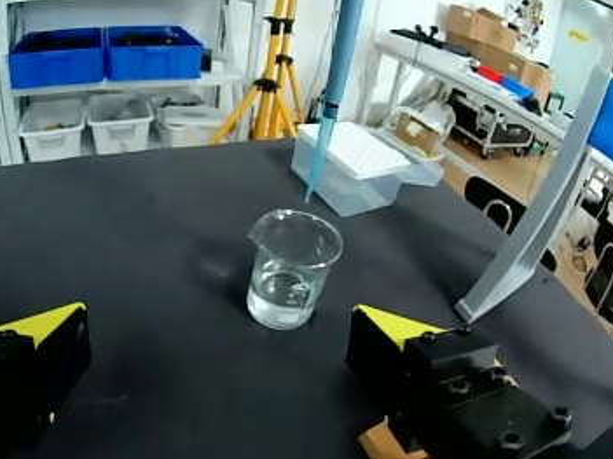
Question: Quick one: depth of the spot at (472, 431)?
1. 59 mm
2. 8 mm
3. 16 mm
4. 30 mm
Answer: 1

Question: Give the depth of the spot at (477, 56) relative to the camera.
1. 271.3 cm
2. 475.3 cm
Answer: 1

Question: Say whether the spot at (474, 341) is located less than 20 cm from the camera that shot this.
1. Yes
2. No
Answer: 1

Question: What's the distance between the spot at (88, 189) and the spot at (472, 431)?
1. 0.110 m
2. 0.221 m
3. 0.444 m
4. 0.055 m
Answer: 3

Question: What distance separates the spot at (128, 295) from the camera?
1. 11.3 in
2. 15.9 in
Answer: 1

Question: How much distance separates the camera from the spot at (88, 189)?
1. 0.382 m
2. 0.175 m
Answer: 1

